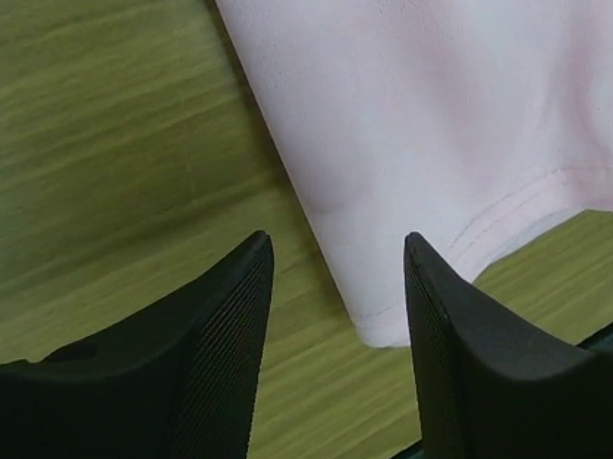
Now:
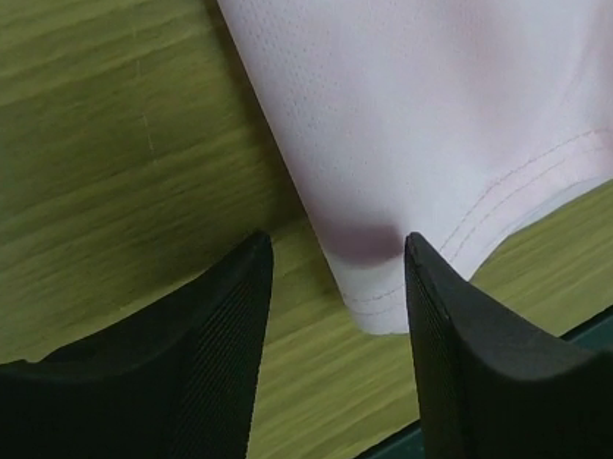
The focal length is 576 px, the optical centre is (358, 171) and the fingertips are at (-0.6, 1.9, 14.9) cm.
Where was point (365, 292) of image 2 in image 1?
[369, 307]
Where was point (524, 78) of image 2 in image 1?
[494, 127]
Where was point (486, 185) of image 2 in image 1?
[469, 217]
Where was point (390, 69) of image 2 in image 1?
[381, 122]
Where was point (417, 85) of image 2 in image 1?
[404, 135]
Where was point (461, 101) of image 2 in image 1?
[441, 147]
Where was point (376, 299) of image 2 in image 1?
[379, 314]
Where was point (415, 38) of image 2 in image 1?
[400, 98]
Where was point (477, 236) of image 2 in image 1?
[464, 261]
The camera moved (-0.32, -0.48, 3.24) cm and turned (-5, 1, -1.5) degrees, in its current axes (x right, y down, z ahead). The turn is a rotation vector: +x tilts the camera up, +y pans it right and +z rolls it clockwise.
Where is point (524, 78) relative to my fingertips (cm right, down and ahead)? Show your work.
Match in image 1: (494, 127)
Lens distortion: small
Without the rotation = (494, 127) rotated by (5, -1, 1.5) degrees = (487, 80)
Shift in x = 487 - 524 = -37 px
Pixels from centre = 487 - 358 = 129 px
Depth = (focal length × move right - pixels from centre × move ahead) / shift = (576 × (-0.32) - 129 × 3.24) / (-37) = (-184.32 - 417.96) / (-37) = -602.28 / (-37) = 16.3 cm
Right of the camera = (x - centre x) × depth / focal length = (524 - 358) × 16.3 / 576 = 4.7 cm
Down from the camera = (y - centre y) × depth / focal length = (78 - 171) × 16.3 / 576 = -2.6 cm
Offset = (right, down, depth) - fingertips = (4.7, -2.6, 16.3) - (-0.6, 1.9, 14.9) = (5.3, -4.5, 1.4) cm
Between the fingers? no
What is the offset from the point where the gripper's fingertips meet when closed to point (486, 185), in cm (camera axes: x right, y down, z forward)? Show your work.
Match in image 1: (469, 217)
Lens distortion: small
Without the rotation = (469, 217) rotated by (5, -1, 1.5) degrees = (458, 169)
Shift in x = 458 - 486 = -28 px
Pixels from centre = 458 - 358 = 100 px
Depth = (focal length × move right - pixels from centre × move ahead) / shift = (576 × (-0.32) - 100 × 3.24) / (-28) = (-184.32 - 324) / (-28) = -508.32 / (-28) = 18.2 cm
Right of the camera = (x - centre x) × depth / focal length = (486 - 358) × 18.2 / 576 = 4.0 cm
Down from the camera = (y - centre y) × depth / focal length = (185 - 171) × 18.2 / 576 = 0.4 cm
Offset = (right, down, depth) - fingertips = (4.0, 0.4, 18.2) - (-0.6, 1.9, 14.9) = (4.6, -1.5, 3.3) cm
Between the fingers? no
